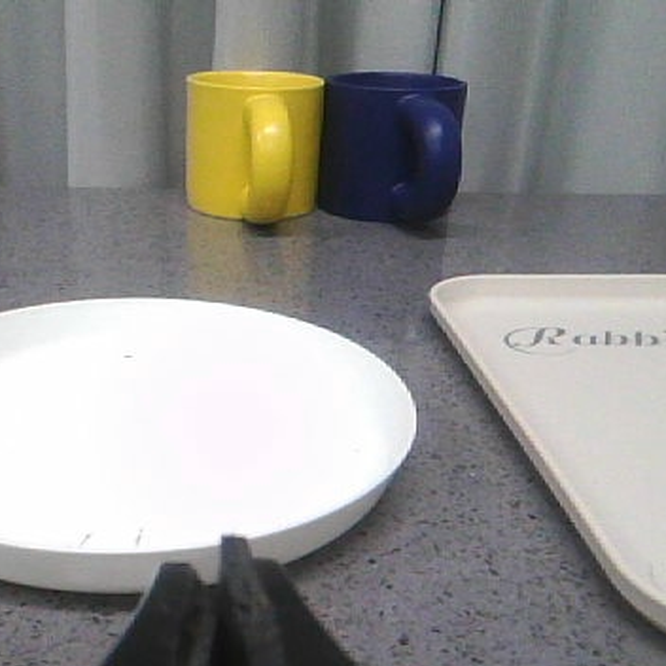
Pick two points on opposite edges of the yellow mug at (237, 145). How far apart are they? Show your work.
Actual size ≈ 8.2 cm
Opposite edges: (188, 144), (318, 148)
Size in the image = √((318 - 188)² + (148 - 144)²) = 130 px
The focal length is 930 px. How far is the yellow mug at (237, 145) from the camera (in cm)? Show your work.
Distance from the camera = focal length × actual size / size in the image = 930 × 8.2 / 130 = 58.7 cm
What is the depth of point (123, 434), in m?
0.324
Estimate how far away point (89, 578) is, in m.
0.240
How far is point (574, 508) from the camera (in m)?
0.264
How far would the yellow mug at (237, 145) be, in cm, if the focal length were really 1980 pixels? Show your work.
Distance from the camera = focal length × actual size / size in the image = 1980 × 8.2 / 130 = 124.9 cm
